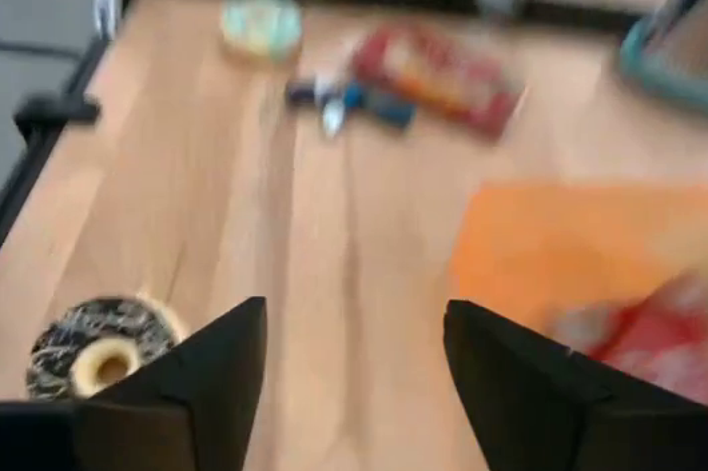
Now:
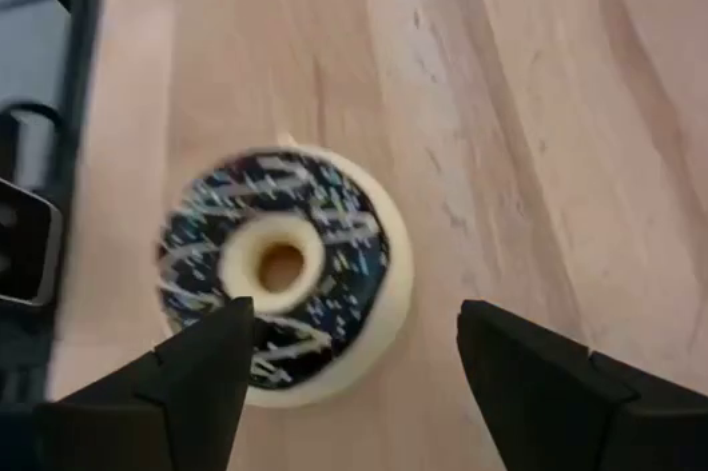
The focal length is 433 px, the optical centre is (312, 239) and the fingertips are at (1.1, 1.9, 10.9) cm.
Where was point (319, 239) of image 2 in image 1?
[139, 359]
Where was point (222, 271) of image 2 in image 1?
[74, 366]
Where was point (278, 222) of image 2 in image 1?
[118, 343]
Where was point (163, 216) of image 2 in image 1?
[44, 319]
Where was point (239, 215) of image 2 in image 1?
[95, 335]
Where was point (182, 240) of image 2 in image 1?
[53, 342]
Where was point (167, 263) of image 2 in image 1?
[39, 355]
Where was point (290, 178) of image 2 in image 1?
[135, 320]
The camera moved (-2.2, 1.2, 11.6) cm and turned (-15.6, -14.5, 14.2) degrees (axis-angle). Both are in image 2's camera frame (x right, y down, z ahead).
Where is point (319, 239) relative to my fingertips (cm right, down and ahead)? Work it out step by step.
Same point in image 1: (139, 359)
Lens distortion: small
With the camera's turn undone = (139, 359) rotated by (15.6, 14.5, -14.2) degrees = (278, 257)
Shift in x = 278 − 319 = -41 px
Pixels from centre = 278 − 312 = -34 px
Depth = (focal length × move right − pixels from centre × move ahead) ÷ shift = (433 × (-2.2) − (-34) × 11.6) ÷ (-41) = (-952.6 − (-394.4)) ÷ (-41) = -558.2 ÷ (-41) = 13.6 cm
Right of the camera = (x − centre x) × depth ÷ focal length = (319 − 312) × 13.6 ÷ 433 = 0.2 cm
Down from the camera = (y − centre y) × depth ÷ focal length = (239 − 239) × 13.6 ÷ 433 = 0.0 cm
Offset = (right, down, depth) − fingertips = (0.2, 0.0, 13.6) − (1.1, 1.9, 10.9) = (-0.9, -1.9, 2.7) cm
Between the fingers? no
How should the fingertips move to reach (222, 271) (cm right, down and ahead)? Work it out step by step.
Same point in image 1: (74, 366)
Lens distortion: small
With the camera's turn undone = (74, 366) rotated by (15.6, 14.5, -14.2) degrees = (228, 274)
Shift in x = 228 − 222 = 6 px, too small to triangulate
Estimated depth ≈ 12.8 cm
Right of the camera = (x − centre x) × depth ÷ focal length = (222 − 312) × 12.8 ÷ 433 = -2.7 cm
Down from the camera = (y − centre y) × depth ÷ focal length = (271 − 239) × 12.8 ÷ 433 = 0.9 cm
Offset = (right, down, depth) − fingertips = (-2.7, 0.9, 12.8) − (1.1, 1.9, 10.9) = (-3.8, -1.0, 1.9) cm
Between the fingers? no
